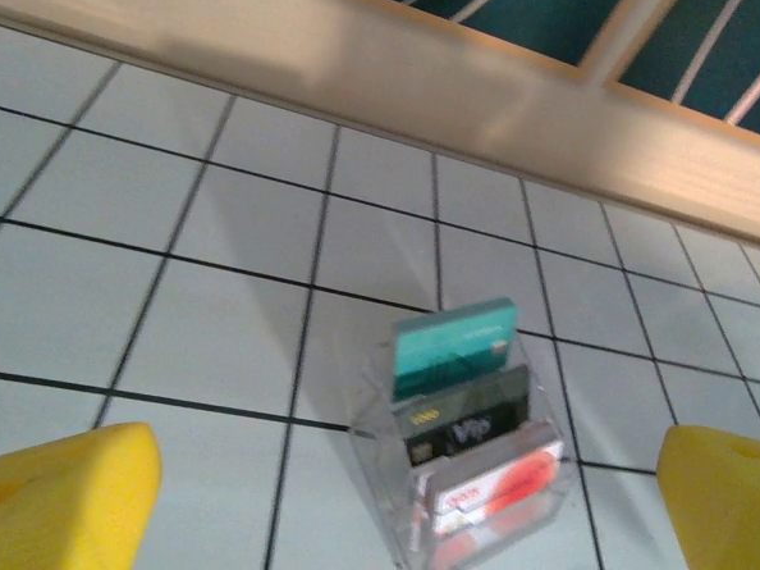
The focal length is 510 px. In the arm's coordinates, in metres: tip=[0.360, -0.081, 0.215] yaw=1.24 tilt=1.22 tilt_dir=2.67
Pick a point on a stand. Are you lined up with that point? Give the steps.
Stand: pixel (378, 429)
Spot straight below the gripper: below the picture
Gap right in the picture ≈ 0.046 m
Gap up in the picture ≈ 0.081 m
Picture right, in the arm's axes = (cos(yaw), sin(yaw)) = (cos(1.24), sin(1.24)) = (0.325, 0.946)
Picture up, in the arm's axes = (-sin(yaw), cos(yaw)) = (-0.946, 0.325)
Move = gap right × picture right + gap up × picture up = 0.046 × (0.325, 0.946) + 0.081 × (-0.946, 0.325) = (-0.062, 0.070) m
New position = tip + move = (0.360, -0.081) + (-0.062, 0.070) = (0.298, -0.011) m
Length of the move = √((-0.062)² + 0.070²) = 0.094 m
Lined up (within 0.02 m)? 0.094 ≥ 0.02, so no
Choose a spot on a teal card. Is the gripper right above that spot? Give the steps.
Teal card: pixel (454, 346)
Spot straight below the gripper: below the picture
Gap right in the picture ≈ 0.081 m
Gap up in the picture ≈ 0.124 m
Picture right, in the arm's axes = (cos(yaw), sin(yaw)) = (cos(1.24), sin(1.24)) = (0.325, 0.946)
Picture up, in the arm's axes = (-sin(yaw), cos(yaw)) = (-0.946, 0.325)
Move = gap right × picture right + gap up × picture up = 0.081 × (0.325, 0.946) + 0.124 × (-0.946, 0.325) = (-0.091, 0.117) m
New position = tip + move = (0.360, -0.081) + (-0.091, 0.117) = (0.269, 0.036) m
Length of the move = √((-0.091)² + 0.117²) = 0.148 m
Lined up (within 0.02 m)? 0.148 ≥ 0.02, so no
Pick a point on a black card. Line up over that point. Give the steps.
Black card: pixel (461, 427)
Spot straight below the gripper: below the picture
Gap right in the picture ≈ 0.091 m
Gap up in the picture ≈ 0.084 m
Picture right, in the arm's axes = (cos(yaw), sin(yaw)) = (cos(1.24), sin(1.24)) = (0.325, 0.946)
Picture up, in the arm's axes = (-sin(yaw), cos(yaw)) = (-0.946, 0.325)
Move = gap right × picture right + gap up × picture up = 0.091 × (0.325, 0.946) + 0.084 × (-0.946, 0.325) = (-0.050, 0.113) m
New position = tip + move = (0.360, -0.081) + (-0.050, 0.113) = (0.310, 0.032) m
Length of the move = √((-0.050)² + 0.113²) = 0.124 m
Lined up before the move (within 0.02 m)? 0.124 ≥ 0.02, so no
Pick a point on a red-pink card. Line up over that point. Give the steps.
Red-pink card: pixel (499, 487)
Spot straight below the gripper: below the picture
Gap right in the picture ≈ 0.112 m
Gap up in the picture ≈ 0.054 m
Picture right, in the arm's axes = (cos(yaw), sin(yaw)) = (cos(1.24), sin(1.24)) = (0.325, 0.946)
Picture up, in the arm's axes = (-sin(yaw), cos(yaw)) = (-0.946, 0.325)
Move = gap right × picture right + gap up × picture up = 0.112 × (0.325, 0.946) + 0.054 × (-0.946, 0.325) = (-0.015, 0.124) m
New position = tip + move = (0.360, -0.081) + (-0.015, 0.124) = (0.345, 0.043) m
Length of the move = √((-0.015)² + 0.124²) = 0.125 m
Lined up before the move (within 0.02 m)? 0.125 ≥ 0.02, so no
